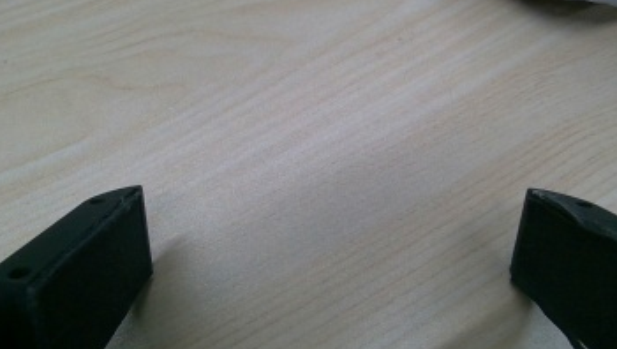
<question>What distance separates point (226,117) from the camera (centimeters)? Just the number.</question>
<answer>12</answer>
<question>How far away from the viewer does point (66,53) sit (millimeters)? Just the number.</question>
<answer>133</answer>
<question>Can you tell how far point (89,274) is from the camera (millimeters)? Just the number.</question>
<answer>63</answer>
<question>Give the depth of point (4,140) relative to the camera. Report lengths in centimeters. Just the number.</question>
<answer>12</answer>
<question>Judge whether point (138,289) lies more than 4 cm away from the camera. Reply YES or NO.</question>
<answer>YES</answer>
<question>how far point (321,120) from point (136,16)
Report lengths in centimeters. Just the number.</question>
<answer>8</answer>
